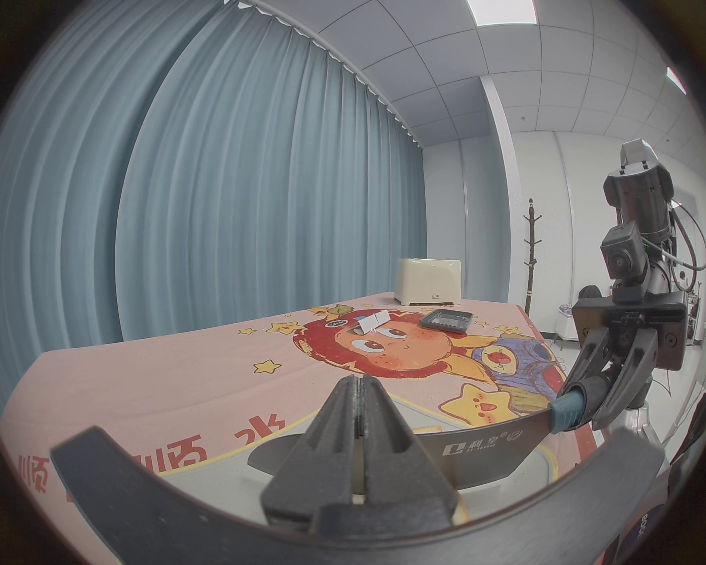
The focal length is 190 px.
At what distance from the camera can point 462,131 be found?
2.120 meters

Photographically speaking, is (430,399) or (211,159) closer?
(430,399)

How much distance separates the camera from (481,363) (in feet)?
0.766

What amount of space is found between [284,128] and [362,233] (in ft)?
3.134

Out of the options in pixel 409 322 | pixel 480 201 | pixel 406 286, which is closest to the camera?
pixel 409 322

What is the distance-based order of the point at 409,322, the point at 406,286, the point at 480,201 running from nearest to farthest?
the point at 409,322, the point at 406,286, the point at 480,201

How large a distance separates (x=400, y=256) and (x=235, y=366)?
2.071 meters

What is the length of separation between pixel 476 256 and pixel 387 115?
220.2 centimetres

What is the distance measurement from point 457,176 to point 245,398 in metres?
3.338

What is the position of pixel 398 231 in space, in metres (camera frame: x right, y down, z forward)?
(0.511, -0.559, 2.066)

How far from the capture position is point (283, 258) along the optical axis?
1.017 meters

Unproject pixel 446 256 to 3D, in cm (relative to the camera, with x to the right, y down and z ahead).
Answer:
(141.9, -37.4, 270.5)

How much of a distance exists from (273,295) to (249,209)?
466 mm

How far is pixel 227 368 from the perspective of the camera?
213 millimetres

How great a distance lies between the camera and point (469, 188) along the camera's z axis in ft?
7.762

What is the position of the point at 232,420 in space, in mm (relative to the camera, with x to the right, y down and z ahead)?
(-105, 123, 127)

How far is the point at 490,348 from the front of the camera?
0.909ft

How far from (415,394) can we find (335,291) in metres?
1.193

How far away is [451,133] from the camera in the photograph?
7.263 feet

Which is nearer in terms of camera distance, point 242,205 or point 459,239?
point 242,205

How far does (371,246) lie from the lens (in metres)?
1.658

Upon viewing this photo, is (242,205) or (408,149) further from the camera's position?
(408,149)

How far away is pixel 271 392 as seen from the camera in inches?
7.02
